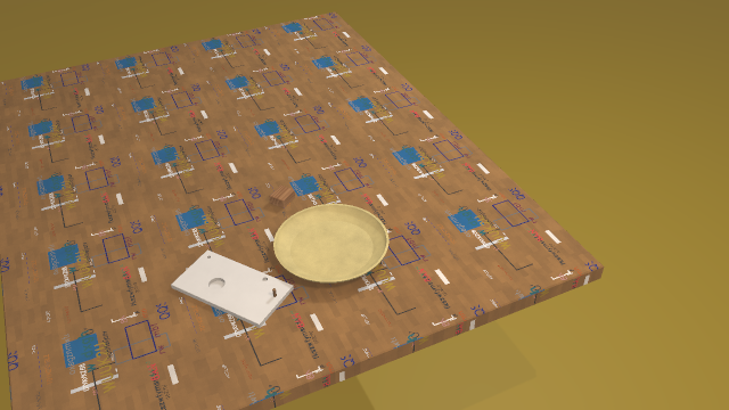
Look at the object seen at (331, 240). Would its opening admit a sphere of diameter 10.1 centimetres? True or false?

True.

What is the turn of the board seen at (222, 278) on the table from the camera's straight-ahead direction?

60°.

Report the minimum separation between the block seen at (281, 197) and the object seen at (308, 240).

4.6 centimetres.

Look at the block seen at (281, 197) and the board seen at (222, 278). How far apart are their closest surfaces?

15.0 centimetres.

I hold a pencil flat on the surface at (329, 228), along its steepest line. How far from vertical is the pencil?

90°.

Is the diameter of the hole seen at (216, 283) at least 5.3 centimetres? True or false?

False.

